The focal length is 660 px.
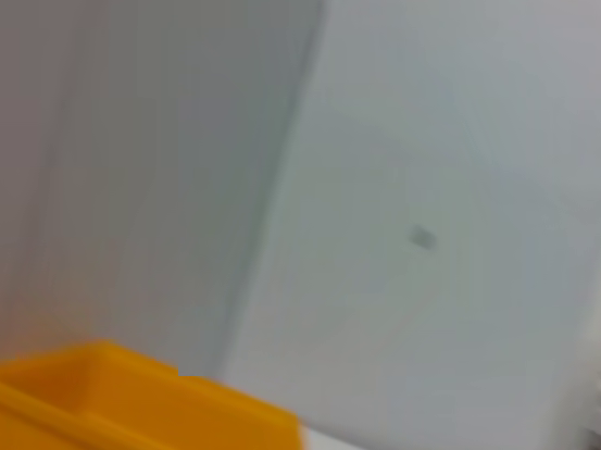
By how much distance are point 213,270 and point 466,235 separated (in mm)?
296

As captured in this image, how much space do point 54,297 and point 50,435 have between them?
0.103m

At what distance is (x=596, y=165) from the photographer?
734 millimetres

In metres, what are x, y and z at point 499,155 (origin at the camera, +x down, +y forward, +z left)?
(-0.080, 0.761, -0.229)

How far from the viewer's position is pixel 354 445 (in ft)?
2.653

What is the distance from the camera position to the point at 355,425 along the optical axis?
2.644ft

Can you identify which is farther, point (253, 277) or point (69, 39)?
point (253, 277)

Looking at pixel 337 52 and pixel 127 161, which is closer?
pixel 127 161

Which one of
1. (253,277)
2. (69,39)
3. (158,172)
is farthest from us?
(253,277)

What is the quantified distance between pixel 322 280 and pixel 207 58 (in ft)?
1.103

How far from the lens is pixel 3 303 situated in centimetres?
43.4

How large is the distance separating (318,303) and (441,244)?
0.166 m

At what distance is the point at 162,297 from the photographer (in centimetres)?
62.6

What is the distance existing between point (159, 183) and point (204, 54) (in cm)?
11.8

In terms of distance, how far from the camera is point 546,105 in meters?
0.749

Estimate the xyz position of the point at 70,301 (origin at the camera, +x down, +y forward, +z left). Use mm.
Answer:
(57, 497, 171)

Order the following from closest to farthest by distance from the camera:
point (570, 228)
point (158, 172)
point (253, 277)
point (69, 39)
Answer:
point (69, 39) → point (158, 172) → point (570, 228) → point (253, 277)

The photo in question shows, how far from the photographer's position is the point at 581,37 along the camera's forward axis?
0.740 m

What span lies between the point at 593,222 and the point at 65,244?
55.7 cm

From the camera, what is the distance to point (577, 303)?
742mm

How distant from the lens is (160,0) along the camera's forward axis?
495mm

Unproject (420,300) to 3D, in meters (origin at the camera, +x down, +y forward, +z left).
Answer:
(0.090, 0.785, -0.142)
